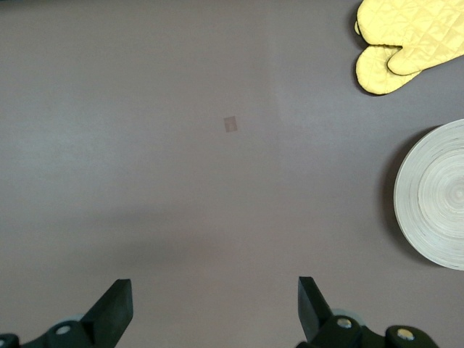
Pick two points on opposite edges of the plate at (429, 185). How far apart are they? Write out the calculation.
Actual size ≈ 24.6 cm
Edges: (428, 133), (428, 259)
Apparent size = 259 - 133 = 126 px
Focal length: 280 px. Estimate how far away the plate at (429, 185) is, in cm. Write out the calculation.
Depth = focal length · actual size / apparent size = 280 · 24.6 / 126 = 54.7 cm
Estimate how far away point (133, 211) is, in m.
0.59
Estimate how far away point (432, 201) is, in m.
0.56
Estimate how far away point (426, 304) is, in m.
0.59
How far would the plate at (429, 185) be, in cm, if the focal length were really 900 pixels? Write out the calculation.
Depth = focal length · actual size / apparent size = 900 · 24.6 / 126 = 175.7 cm
